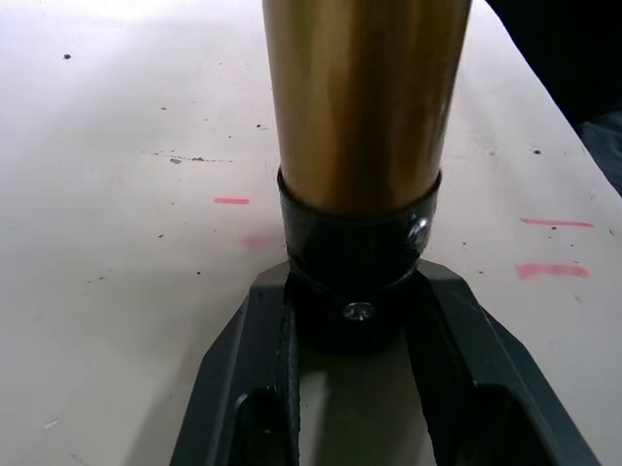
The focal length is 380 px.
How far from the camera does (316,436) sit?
0.078 metres

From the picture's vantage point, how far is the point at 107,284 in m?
0.098

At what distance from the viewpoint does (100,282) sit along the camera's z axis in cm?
9.9

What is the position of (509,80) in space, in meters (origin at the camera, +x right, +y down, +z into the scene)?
(0.093, -0.072, 0.180)

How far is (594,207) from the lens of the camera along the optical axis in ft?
0.403

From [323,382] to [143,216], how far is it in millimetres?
71

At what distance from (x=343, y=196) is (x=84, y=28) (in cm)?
21.3

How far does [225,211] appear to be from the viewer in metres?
0.117

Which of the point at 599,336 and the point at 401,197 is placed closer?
the point at 401,197

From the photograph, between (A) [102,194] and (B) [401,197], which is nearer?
(B) [401,197]

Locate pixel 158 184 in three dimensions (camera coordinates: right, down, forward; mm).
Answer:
(-49, -15, 124)

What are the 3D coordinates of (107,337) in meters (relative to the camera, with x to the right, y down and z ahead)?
(-0.048, 0.024, 0.089)

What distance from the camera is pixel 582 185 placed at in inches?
5.11

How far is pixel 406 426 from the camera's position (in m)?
0.079

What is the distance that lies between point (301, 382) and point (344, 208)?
0.044 metres

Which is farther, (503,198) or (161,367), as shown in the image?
(503,198)

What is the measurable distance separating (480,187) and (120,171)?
0.120m

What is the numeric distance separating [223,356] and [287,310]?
14 mm

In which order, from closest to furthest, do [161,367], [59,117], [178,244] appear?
[161,367] → [178,244] → [59,117]

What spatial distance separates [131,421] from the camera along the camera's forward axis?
77 mm

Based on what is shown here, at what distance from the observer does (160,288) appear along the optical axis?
0.320 feet

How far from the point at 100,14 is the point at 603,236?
258 millimetres

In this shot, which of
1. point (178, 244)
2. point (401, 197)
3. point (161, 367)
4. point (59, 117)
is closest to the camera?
point (401, 197)
